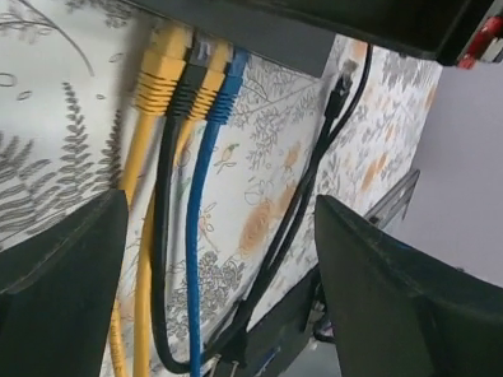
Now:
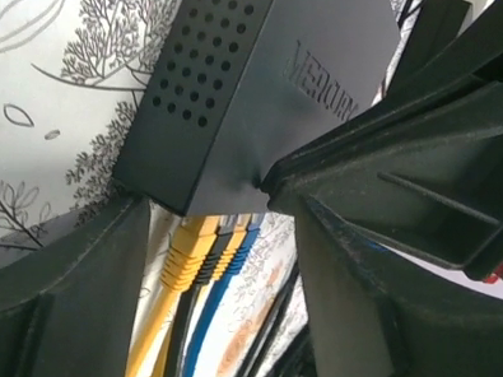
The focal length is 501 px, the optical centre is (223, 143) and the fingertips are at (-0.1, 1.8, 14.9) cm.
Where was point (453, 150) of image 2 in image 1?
out of view
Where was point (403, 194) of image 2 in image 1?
out of view
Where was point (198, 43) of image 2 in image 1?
out of view
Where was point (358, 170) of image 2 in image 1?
out of view
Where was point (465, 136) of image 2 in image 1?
out of view
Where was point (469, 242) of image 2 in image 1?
[440, 27]
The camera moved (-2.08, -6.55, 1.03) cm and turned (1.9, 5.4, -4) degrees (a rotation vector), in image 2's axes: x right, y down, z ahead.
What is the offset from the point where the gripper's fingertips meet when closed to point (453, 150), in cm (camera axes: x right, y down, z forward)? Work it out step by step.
Same point in image 1: out of view, so can't triangulate
Depth by eye ≈ 16.1 cm
Right of the camera = (x - centre x) * depth / focal length = (453 - 223) * 16.1 / 501 = 7.4 cm
Down from the camera = (y - centre y) * depth / focal length = (150 - 143) * 16.1 / 501 = 0.2 cm
Offset = (right, down, depth) - fingertips = (7.4, 0.2, 16.1) - (-0.1, 1.8, 14.9) = (7.5, -1.6, 1.2) cm
Between the fingers? no
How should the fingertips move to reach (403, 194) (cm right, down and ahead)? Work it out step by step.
Same point in image 1: out of view, so can't triangulate
Depth by eye ≈ 16.8 cm
Right of the camera = (x - centre x) * depth / focal length = (403 - 223) * 16.8 / 501 = 6.0 cm
Down from the camera = (y - centre y) * depth / focal length = (194 - 143) * 16.8 / 501 = 1.7 cm
Offset = (right, down, depth) - fingertips = (6.0, 1.7, 16.8) - (-0.1, 1.8, 14.9) = (6.1, -0.1, 1.9) cm
Between the fingers? no
